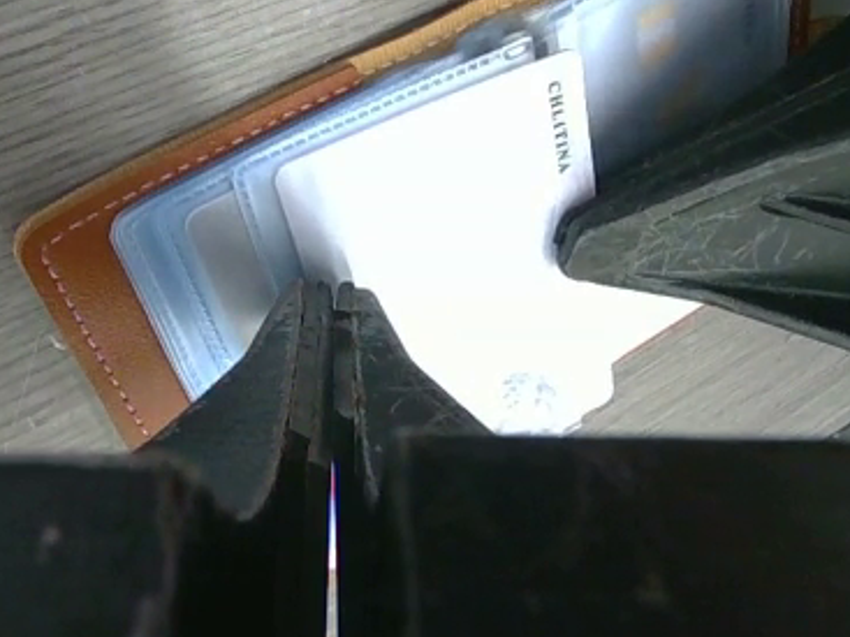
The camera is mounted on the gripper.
left or right: which way should the card holder seen at (156,267) move to be centred horizontally in the shot?
=> right
Does the thin whitish credit card seen at (434,207) appear to the right of the jaws?
=> Yep
